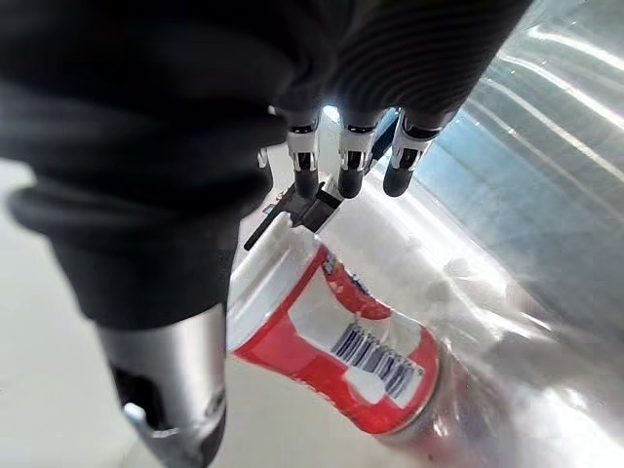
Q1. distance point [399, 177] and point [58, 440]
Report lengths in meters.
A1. 0.750

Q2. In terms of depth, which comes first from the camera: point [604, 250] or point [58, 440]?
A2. point [604, 250]

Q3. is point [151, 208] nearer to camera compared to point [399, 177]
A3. Yep

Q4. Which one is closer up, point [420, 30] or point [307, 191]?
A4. point [420, 30]

